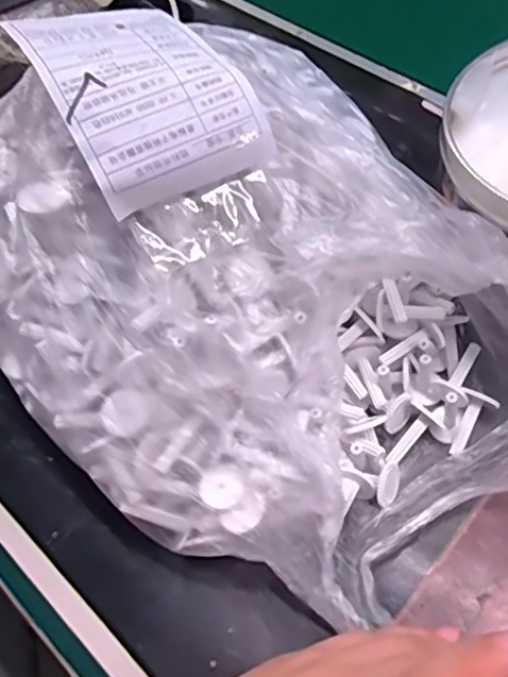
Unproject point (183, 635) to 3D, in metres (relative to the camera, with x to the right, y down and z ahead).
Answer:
(-0.029, 0.127, 0.280)

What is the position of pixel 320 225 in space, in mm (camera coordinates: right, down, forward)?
(29, -47, 264)

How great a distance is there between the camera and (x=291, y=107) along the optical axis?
27.6 centimetres

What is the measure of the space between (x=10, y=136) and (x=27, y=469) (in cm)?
16.0

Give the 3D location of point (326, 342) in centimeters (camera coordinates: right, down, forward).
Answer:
(3.4, 0.2, 29.2)

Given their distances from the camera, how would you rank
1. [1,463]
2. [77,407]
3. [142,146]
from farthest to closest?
[1,463]
[77,407]
[142,146]

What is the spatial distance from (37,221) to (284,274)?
102 mm

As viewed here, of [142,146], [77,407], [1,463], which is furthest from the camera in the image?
[1,463]

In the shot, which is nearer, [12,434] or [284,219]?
[284,219]

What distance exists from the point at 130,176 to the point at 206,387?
0.090 meters

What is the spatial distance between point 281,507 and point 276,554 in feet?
0.061

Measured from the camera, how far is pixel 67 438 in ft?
0.919

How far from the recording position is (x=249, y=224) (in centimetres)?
26.9

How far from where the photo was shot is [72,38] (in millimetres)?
261

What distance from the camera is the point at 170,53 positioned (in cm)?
26.6

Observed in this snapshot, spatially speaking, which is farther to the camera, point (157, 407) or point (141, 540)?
point (141, 540)

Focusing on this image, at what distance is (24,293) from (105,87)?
91mm

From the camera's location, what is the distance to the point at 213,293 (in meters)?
0.270

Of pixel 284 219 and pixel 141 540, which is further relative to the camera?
pixel 141 540

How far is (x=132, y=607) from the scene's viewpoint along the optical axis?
291 mm

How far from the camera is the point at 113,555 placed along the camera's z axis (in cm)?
30.5

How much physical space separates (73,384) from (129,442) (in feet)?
0.110

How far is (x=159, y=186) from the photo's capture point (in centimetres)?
26.0
